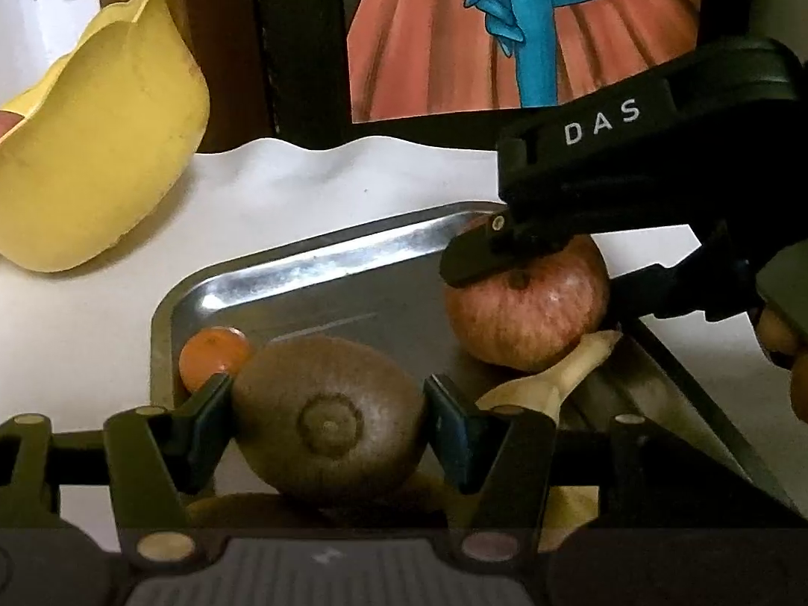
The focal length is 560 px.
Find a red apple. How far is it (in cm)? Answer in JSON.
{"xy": [530, 317], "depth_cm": 18.4}
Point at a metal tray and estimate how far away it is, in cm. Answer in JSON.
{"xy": [250, 276], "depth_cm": 28.4}
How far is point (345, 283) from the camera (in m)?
0.283
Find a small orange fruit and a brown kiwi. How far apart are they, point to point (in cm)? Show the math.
Small orange fruit: at (214, 354), depth: about 21.8 cm
Brown kiwi: at (330, 429), depth: about 12.0 cm
Gap in the image plane: about 4.6 cm
Depth gap = 21.8 - 12.0 = 9.8 cm
Total distance = sqrt(gap in the image plane^2 + depth gap^2) = sqrt(4.6^2 + 9.8^2) = 10.8 cm
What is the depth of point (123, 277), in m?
0.315
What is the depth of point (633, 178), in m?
0.120
